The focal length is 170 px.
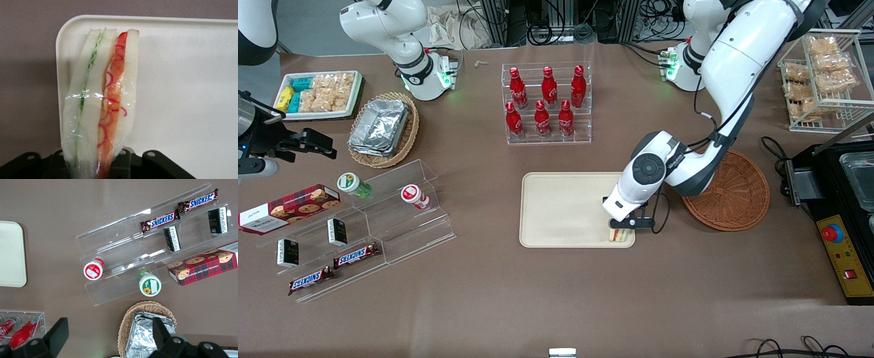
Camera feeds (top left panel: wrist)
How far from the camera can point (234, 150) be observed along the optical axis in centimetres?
23.6

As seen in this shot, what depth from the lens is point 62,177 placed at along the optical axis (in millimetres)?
92

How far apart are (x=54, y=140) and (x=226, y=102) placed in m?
0.226

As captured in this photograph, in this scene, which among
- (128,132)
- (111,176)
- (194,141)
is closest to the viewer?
(111,176)

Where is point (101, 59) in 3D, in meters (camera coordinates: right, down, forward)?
(-0.015, -0.026, 0.152)

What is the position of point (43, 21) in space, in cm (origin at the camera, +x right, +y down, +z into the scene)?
(-8.6, -7.7, 19.5)

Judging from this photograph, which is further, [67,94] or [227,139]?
[227,139]

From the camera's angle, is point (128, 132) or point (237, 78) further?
point (237, 78)

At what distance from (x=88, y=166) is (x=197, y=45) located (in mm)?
175

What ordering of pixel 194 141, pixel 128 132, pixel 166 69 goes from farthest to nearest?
pixel 194 141 > pixel 166 69 > pixel 128 132

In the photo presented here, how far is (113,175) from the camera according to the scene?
0.299 ft

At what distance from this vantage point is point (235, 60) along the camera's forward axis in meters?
0.208

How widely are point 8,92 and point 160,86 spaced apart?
7.33 inches

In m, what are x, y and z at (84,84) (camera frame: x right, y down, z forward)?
(-0.027, -0.004, 0.139)

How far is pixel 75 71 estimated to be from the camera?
0.493 feet

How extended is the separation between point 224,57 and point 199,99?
0.058 meters

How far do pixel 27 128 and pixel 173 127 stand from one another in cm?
18.9

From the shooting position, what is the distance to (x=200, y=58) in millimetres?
206

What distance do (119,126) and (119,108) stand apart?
0.51 inches

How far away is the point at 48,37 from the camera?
199 mm

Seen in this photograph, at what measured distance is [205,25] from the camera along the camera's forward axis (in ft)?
0.651

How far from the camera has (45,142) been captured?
22.9cm

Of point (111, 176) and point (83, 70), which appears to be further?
point (83, 70)
